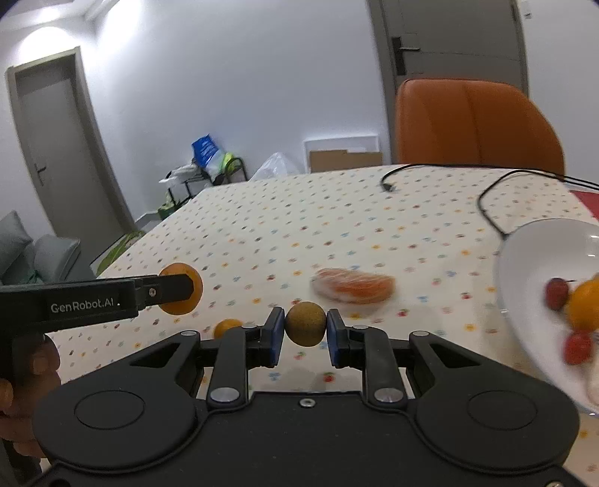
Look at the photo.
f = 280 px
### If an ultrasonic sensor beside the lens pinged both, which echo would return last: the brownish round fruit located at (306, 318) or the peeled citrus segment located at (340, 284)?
the peeled citrus segment

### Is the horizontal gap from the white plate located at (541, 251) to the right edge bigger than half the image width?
no

